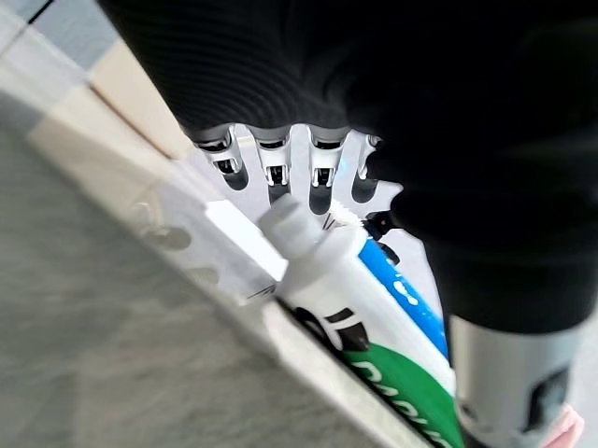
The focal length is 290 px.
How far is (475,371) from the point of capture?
0.077 meters

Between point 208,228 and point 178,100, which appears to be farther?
point 208,228

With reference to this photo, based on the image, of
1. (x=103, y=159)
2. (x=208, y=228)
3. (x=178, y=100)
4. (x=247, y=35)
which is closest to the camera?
(x=247, y=35)

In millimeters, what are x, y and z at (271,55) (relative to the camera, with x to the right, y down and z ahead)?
(-8, -44, 69)

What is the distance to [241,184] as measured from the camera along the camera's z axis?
0.554 feet

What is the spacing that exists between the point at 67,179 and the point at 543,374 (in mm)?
141

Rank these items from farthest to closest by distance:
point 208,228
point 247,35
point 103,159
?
point 208,228 > point 103,159 > point 247,35

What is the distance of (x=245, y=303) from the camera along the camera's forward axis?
122 mm

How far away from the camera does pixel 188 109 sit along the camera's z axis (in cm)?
9.0

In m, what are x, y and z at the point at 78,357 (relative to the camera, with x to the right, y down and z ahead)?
(-0.059, 0.030, 0.075)

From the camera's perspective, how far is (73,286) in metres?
0.078

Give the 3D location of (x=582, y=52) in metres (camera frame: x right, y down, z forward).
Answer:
(0.039, -0.027, 0.040)

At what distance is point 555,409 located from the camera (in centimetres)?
7.8

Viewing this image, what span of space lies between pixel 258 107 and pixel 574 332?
0.096 m

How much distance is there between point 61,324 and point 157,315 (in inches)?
0.90

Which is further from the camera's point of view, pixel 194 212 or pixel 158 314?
pixel 194 212

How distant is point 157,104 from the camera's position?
194mm

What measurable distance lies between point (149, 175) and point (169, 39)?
0.097m

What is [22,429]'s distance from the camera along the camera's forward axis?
0.219 feet

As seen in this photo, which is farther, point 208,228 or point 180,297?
point 208,228

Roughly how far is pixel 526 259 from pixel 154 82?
0.333 ft

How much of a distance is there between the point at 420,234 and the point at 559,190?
24 mm

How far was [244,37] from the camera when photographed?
66 millimetres
